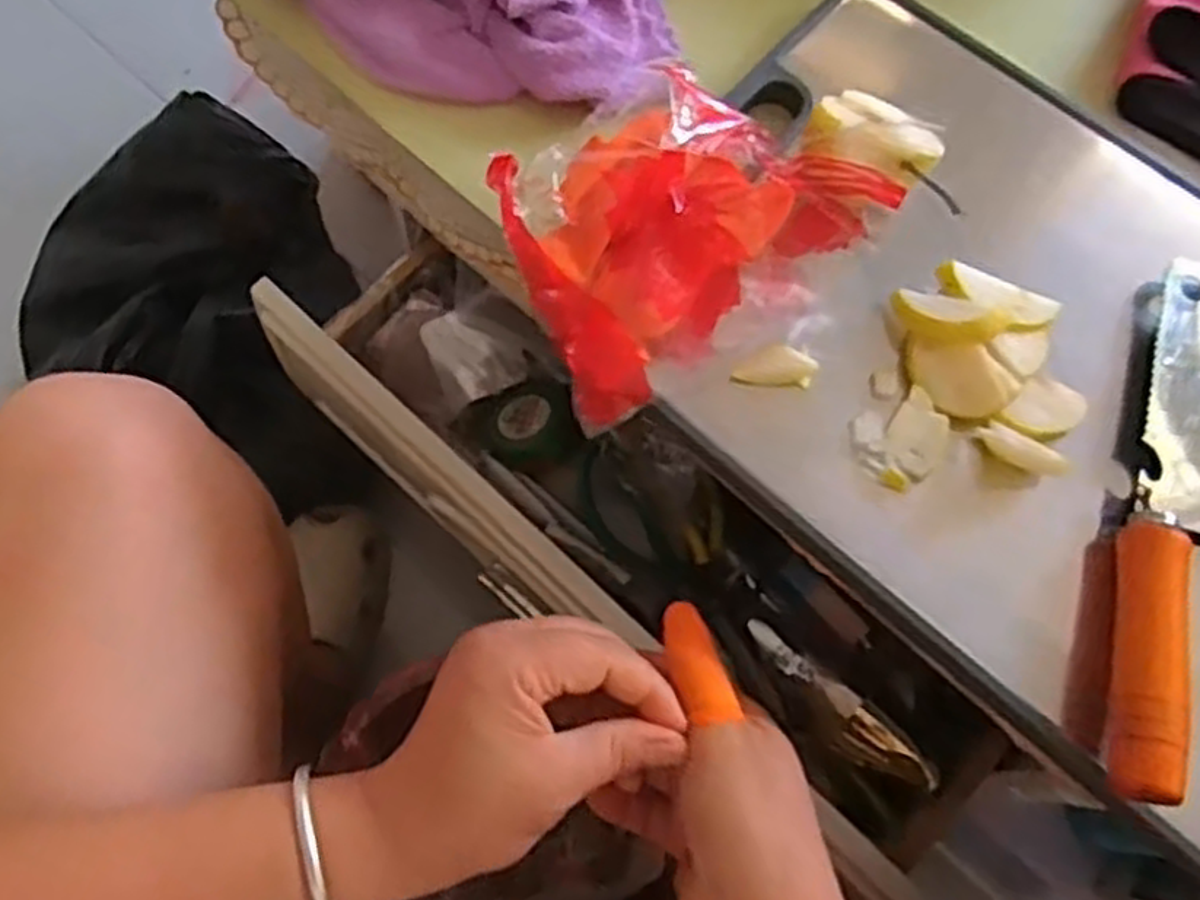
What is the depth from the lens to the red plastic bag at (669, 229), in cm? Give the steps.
Edges: (583, 427), (902, 183)
Real size across the line of sight ≈ 16.5 cm
Size in the image = √((902 − 583)² + (427 − 183)²) = 402 px
Focal length ≈ 970 px
Distance = focal length × real size ÷ size in the image = 970 × 16.5 ÷ 402 = 39.8 cm
